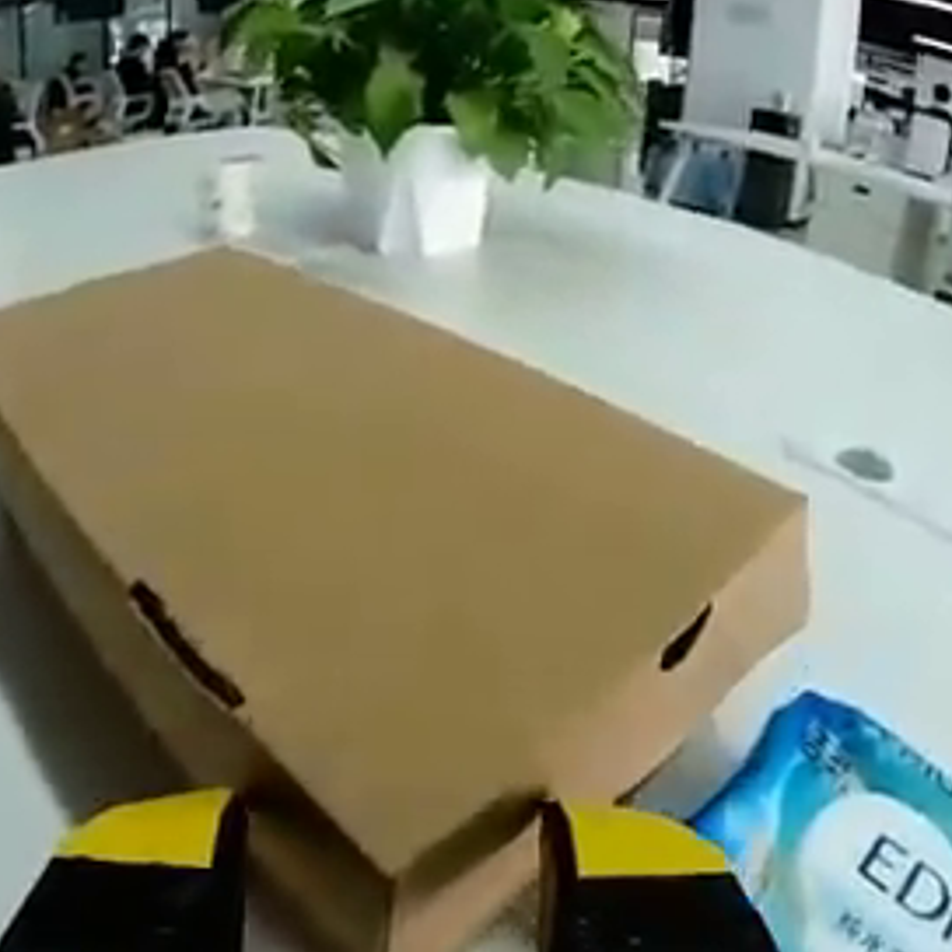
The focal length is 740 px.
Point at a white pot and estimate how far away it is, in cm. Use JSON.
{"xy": [418, 201], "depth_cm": 64.9}
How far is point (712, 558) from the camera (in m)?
0.145
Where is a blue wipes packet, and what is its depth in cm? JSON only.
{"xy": [887, 880], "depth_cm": 13.4}
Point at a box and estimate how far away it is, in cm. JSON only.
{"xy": [404, 586], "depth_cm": 13.8}
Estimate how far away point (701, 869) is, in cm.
8.0
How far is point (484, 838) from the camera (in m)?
0.102
